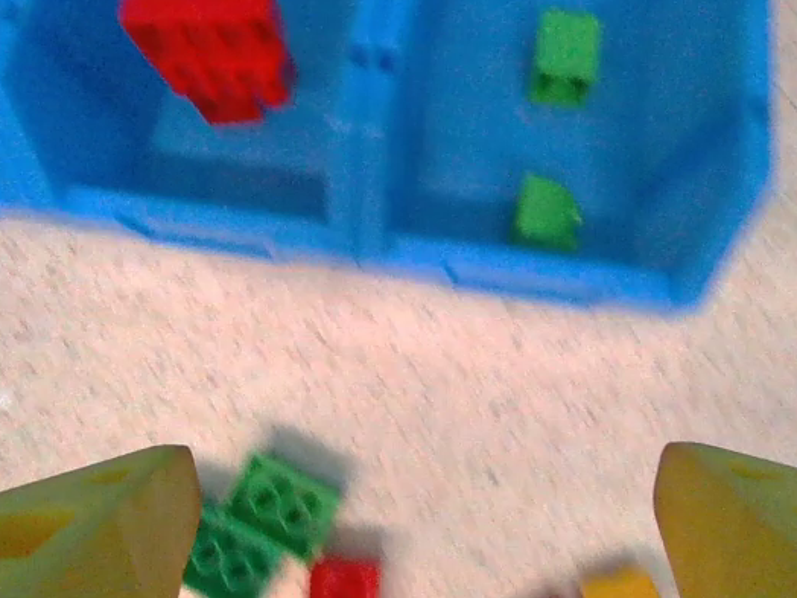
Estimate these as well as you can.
Measuring in pixels up from the bottom edge of the photo, is the small yellow brick seen at (625, 591) at a greater height than the green brick seen at (569, 35)? no
Starting at the middle of the photo, does the path to the green brick seen at (569, 35) head towards or away from the right border? towards
Which side of the gripper, right or left, faces toward the green brick seen at (569, 35) in the camera image? right
